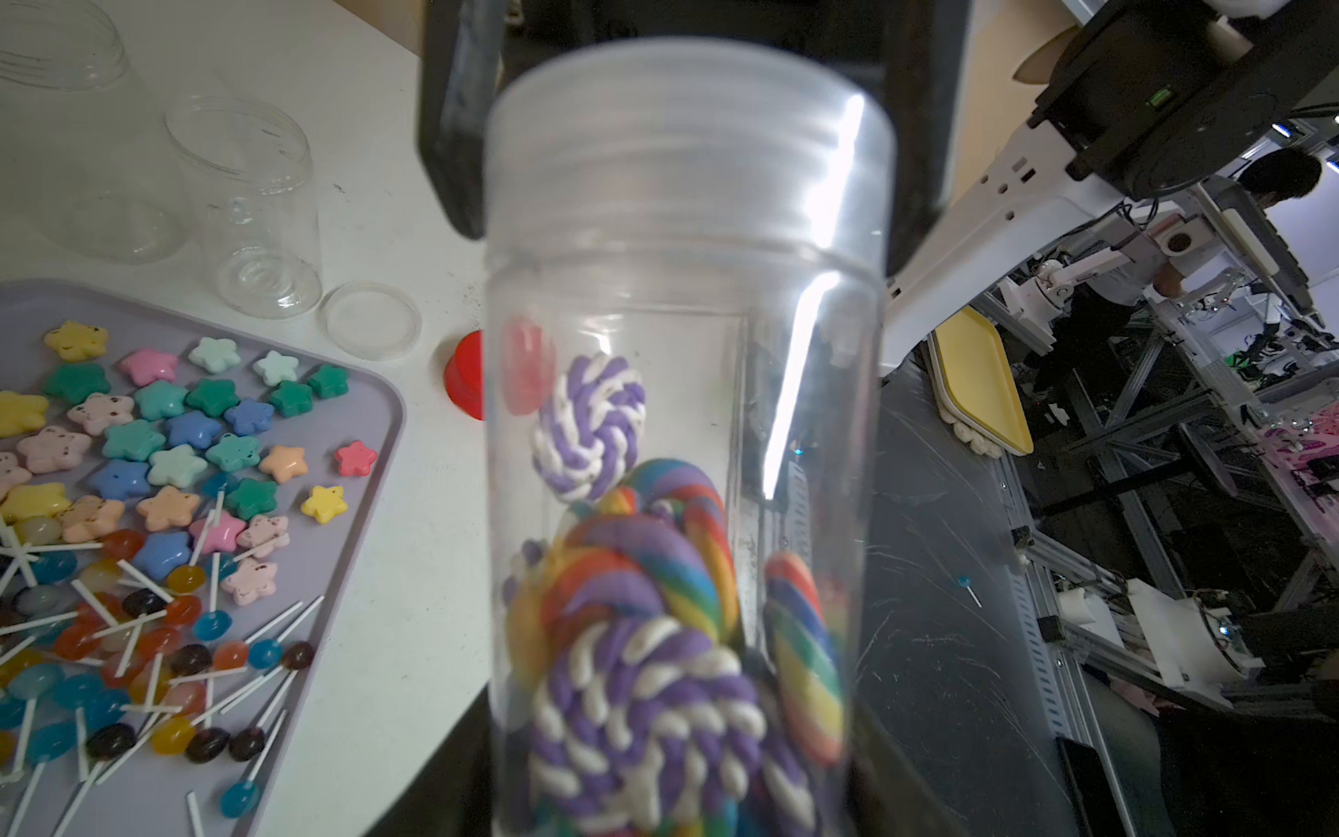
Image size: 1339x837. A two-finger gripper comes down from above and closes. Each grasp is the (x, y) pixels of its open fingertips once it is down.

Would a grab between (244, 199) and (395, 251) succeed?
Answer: No

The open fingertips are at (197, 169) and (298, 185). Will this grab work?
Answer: No

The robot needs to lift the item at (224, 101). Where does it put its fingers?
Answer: [[149, 168], [334, 185]]

